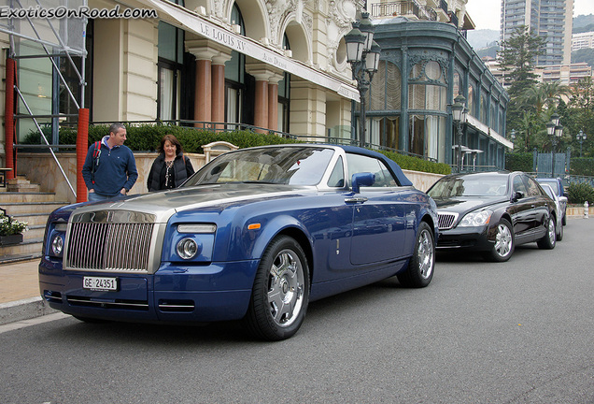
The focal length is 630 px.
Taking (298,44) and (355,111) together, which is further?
(355,111)

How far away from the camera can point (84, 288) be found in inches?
186

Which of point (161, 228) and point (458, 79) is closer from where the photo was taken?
point (161, 228)

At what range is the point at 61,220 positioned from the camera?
5125mm

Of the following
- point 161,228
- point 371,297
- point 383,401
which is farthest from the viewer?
point 371,297

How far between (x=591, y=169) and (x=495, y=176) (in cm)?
7089

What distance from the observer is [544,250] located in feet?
43.2

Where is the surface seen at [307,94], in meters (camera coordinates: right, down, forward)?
(0.45, -4.48, 26.44)

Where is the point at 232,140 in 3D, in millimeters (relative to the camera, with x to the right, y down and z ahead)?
(-1549, -1460, 15055)

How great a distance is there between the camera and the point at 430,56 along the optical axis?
33.6 metres

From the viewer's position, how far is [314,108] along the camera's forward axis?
1054 inches

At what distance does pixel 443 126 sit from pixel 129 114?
22.5 metres

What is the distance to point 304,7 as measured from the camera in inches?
984

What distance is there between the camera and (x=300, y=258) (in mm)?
5223

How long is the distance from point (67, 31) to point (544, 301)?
9.40m

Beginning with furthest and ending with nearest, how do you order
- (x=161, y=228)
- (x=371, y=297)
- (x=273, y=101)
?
(x=273, y=101) → (x=371, y=297) → (x=161, y=228)

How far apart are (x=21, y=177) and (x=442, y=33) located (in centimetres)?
2640

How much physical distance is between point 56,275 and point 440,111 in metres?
30.9

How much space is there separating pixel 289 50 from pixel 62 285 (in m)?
19.4

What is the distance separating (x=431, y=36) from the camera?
33500 millimetres

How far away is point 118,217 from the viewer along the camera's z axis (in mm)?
4746

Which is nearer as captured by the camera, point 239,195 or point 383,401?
point 383,401

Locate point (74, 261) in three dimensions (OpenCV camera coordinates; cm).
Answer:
(-170, 45, 482)
